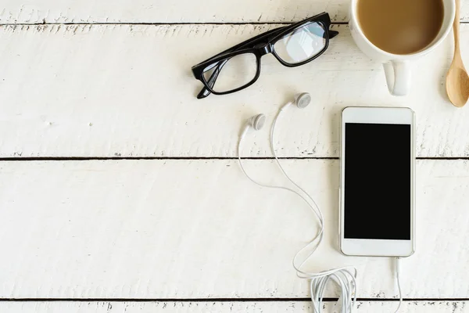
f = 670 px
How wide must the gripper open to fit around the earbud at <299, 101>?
~1.4 cm
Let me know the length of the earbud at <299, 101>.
~3.1 cm
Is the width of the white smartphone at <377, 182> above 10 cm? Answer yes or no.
No
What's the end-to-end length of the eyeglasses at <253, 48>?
~13.1 cm
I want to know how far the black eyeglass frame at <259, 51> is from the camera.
~61.6 cm
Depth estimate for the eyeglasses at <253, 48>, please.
~61.6 cm
